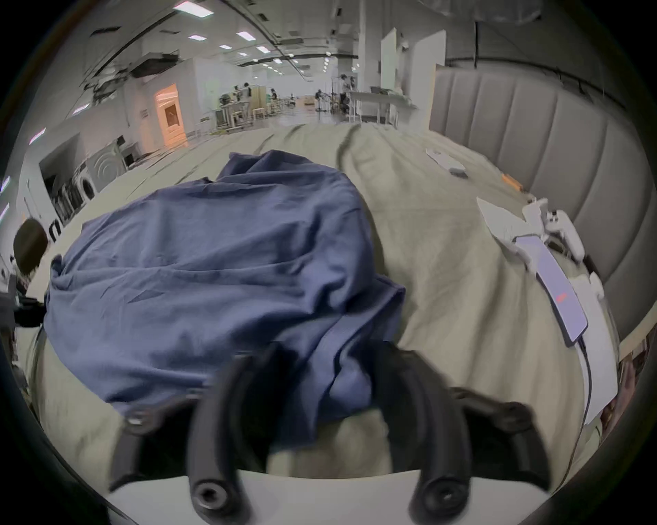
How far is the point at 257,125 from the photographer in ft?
13.179

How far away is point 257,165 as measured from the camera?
247 millimetres

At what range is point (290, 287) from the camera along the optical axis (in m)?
0.128

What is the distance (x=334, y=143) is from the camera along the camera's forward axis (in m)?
0.399

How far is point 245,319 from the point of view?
10.5 cm

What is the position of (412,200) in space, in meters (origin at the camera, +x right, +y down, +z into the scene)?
(0.106, -0.078, 0.223)

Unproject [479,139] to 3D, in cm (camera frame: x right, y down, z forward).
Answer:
(52.1, -42.6, 44.4)

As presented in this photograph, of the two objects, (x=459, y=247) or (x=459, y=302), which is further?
(x=459, y=247)

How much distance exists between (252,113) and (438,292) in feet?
22.579

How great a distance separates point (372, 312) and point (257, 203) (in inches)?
6.28

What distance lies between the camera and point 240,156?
0.254m

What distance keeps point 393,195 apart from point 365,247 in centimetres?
13.7

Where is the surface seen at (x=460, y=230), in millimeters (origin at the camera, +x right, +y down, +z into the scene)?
(150, -37, 186)

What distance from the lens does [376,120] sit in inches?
154.10

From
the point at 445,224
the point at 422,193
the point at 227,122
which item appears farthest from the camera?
the point at 227,122

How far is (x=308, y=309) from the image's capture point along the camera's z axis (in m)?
0.114

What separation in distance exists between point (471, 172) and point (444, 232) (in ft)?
1.022

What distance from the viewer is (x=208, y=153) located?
0.433m

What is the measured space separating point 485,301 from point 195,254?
251mm

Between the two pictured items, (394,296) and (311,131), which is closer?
(394,296)

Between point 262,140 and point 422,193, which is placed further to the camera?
point 262,140

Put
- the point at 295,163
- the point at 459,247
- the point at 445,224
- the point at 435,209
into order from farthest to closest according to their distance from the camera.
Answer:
1. the point at 295,163
2. the point at 435,209
3. the point at 445,224
4. the point at 459,247

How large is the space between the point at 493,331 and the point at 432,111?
100.0cm
